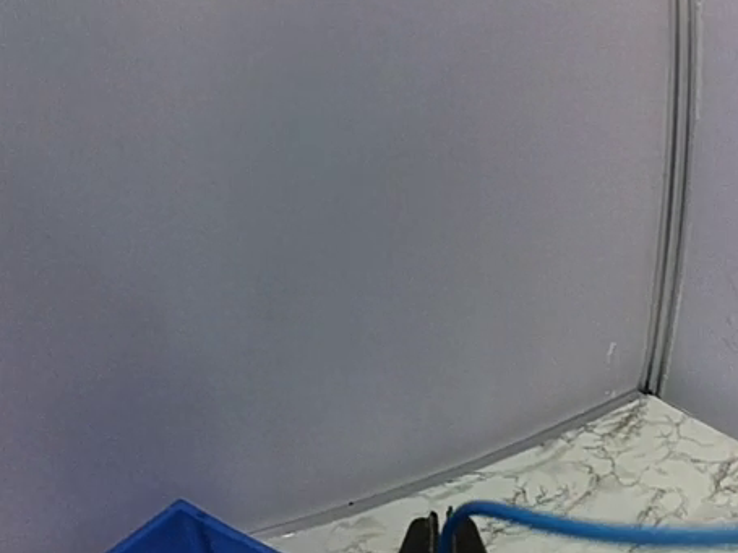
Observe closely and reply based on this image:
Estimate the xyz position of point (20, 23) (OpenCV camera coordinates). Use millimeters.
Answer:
(-310, -211, 378)

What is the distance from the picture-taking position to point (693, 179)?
2.341 feet

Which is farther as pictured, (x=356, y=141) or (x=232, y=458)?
(x=232, y=458)

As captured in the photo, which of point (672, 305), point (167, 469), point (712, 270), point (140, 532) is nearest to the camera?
point (140, 532)

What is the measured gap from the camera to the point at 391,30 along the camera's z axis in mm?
512

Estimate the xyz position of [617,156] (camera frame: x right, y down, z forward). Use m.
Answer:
(0.335, -0.163, 0.678)

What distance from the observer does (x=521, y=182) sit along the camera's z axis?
0.624 m

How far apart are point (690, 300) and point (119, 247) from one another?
0.789m

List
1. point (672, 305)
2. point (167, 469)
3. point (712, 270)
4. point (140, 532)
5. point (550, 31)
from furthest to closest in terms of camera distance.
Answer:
point (672, 305), point (712, 270), point (550, 31), point (167, 469), point (140, 532)

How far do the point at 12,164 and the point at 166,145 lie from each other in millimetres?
145

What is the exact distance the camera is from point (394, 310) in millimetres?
601

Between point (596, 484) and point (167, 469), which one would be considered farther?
point (596, 484)

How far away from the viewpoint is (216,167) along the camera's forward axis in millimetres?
486

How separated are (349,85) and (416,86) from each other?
0.241 ft

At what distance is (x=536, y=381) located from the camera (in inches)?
28.50

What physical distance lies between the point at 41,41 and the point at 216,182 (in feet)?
0.692

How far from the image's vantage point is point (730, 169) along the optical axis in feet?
2.129

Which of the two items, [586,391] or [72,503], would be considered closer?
[72,503]

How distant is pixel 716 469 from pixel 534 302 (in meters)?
0.342

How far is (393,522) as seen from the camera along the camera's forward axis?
59.5cm

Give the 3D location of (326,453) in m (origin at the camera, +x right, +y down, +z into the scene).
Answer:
(-0.052, 0.205, 0.616)

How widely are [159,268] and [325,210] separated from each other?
17.1cm

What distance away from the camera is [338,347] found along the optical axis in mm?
586
